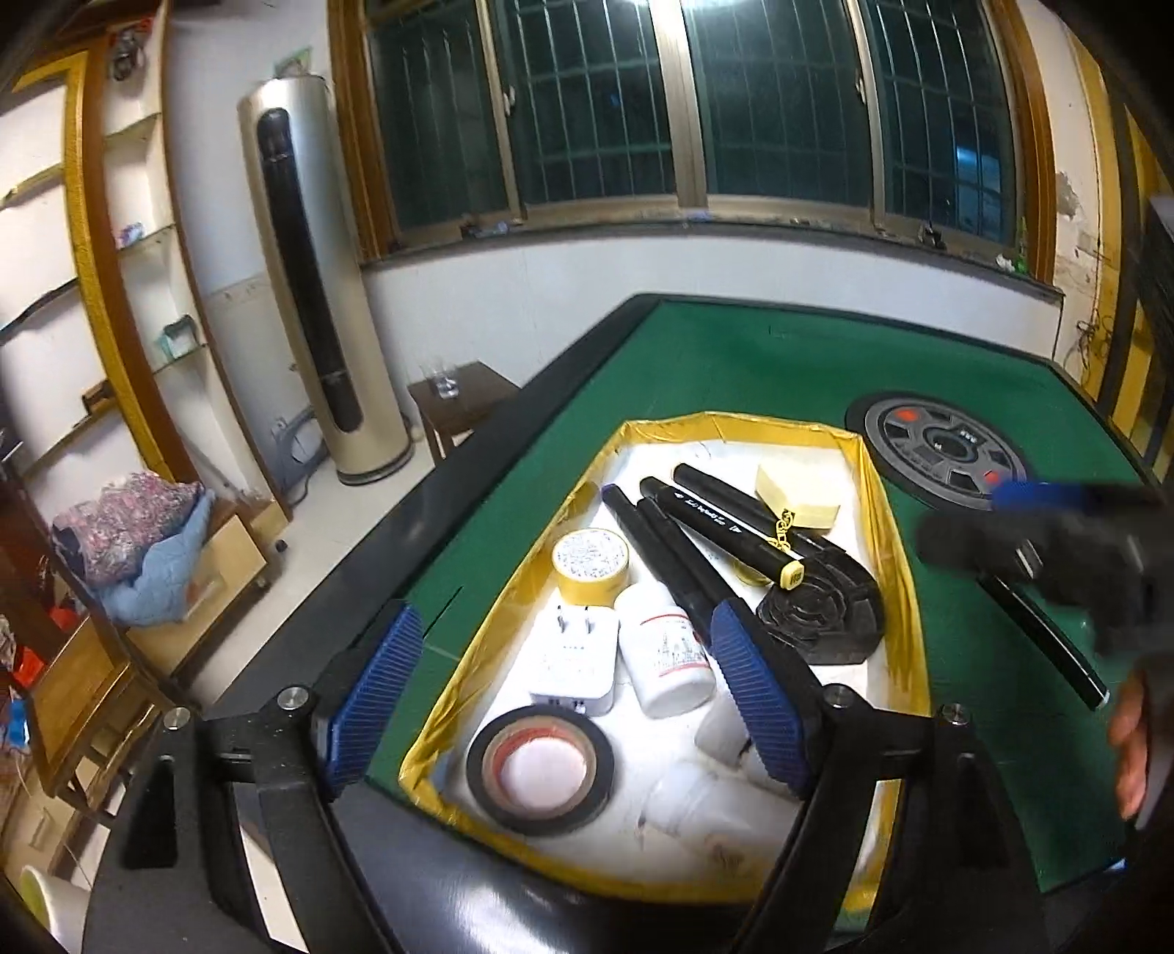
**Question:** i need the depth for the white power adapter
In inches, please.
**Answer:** 7.3 inches

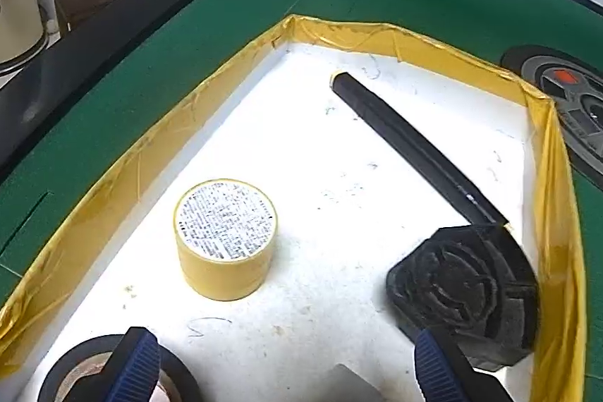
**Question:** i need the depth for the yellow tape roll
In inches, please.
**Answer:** 6.3 inches

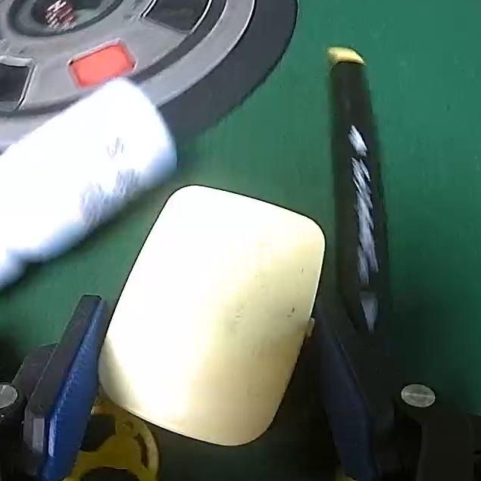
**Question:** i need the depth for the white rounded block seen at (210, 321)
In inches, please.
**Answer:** 4.2 inches

